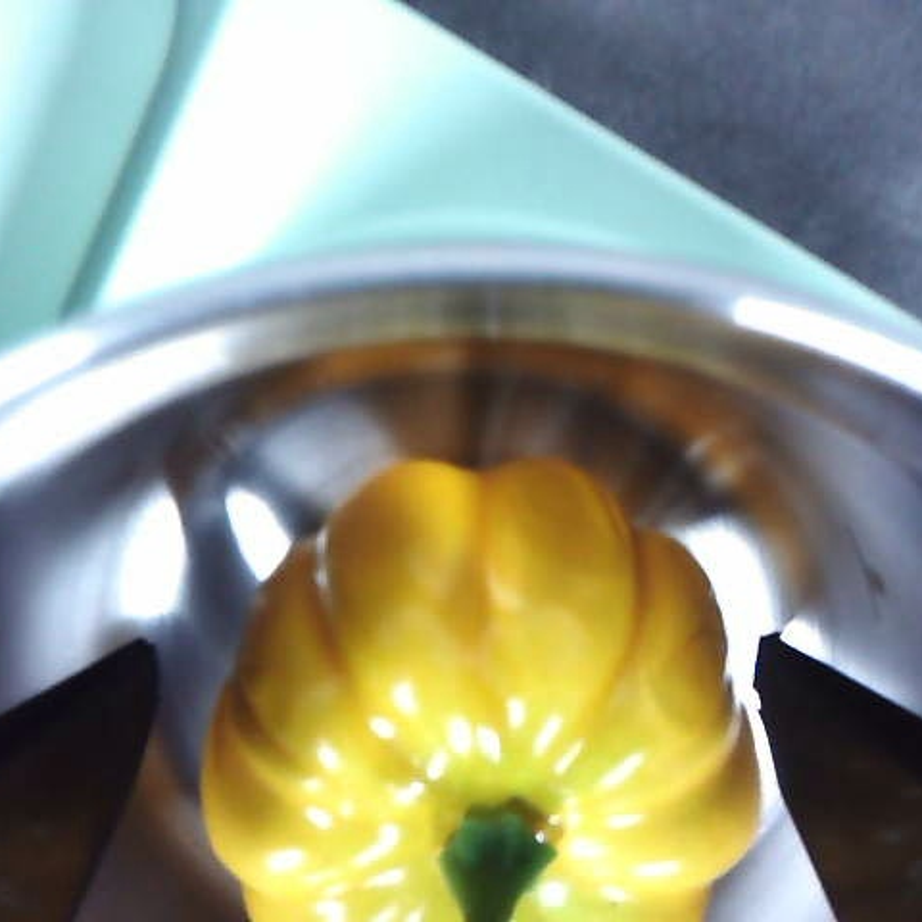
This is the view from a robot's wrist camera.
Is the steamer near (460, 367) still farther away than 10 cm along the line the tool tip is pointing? nope
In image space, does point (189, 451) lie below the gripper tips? nope
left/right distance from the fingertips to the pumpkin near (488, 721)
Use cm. 0.3 cm right
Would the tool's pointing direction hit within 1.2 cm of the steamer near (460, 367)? nope
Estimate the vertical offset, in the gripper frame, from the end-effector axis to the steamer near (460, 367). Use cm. 2.9 cm up
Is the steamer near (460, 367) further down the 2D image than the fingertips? nope
